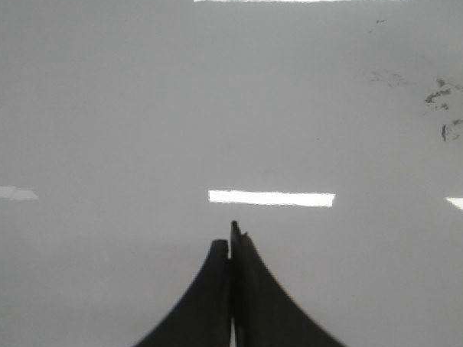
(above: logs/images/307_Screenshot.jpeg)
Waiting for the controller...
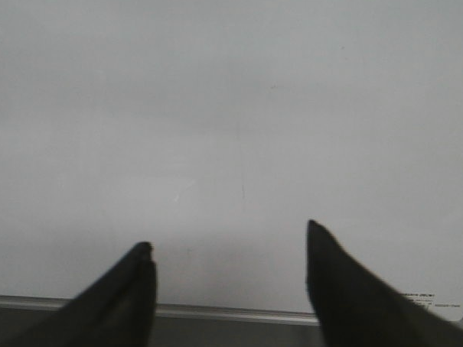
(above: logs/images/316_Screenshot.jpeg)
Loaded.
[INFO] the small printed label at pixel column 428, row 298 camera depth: 39 centimetres
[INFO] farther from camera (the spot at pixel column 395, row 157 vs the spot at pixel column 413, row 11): The spot at pixel column 395, row 157
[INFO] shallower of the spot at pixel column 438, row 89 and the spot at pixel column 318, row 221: The spot at pixel column 438, row 89
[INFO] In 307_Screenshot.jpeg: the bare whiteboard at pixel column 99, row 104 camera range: 35 centimetres
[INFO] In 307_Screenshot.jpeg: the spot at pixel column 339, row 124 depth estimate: 34 centimetres
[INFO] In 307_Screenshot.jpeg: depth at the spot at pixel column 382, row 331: 32 centimetres
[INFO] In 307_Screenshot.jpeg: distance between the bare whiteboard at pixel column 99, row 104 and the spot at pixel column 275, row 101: 16 centimetres
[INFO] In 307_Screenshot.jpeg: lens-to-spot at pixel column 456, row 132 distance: 34 centimetres
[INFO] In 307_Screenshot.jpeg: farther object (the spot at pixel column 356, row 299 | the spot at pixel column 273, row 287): The spot at pixel column 356, row 299
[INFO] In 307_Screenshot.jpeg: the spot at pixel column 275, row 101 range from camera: 34 centimetres
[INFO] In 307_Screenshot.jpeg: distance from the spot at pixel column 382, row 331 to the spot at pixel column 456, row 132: 18 centimetres
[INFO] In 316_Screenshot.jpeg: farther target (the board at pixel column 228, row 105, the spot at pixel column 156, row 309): The spot at pixel column 156, row 309
